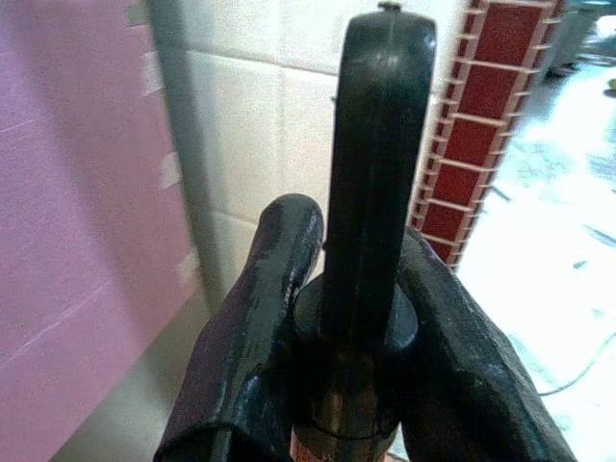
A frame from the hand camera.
Along the camera's viewing axis, point (376,408) is 6.6 cm out.
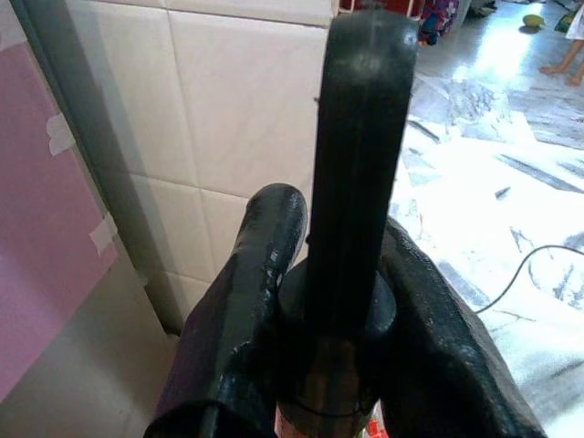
Along the camera's viewing axis, point (195,234) is 61.2 cm out.
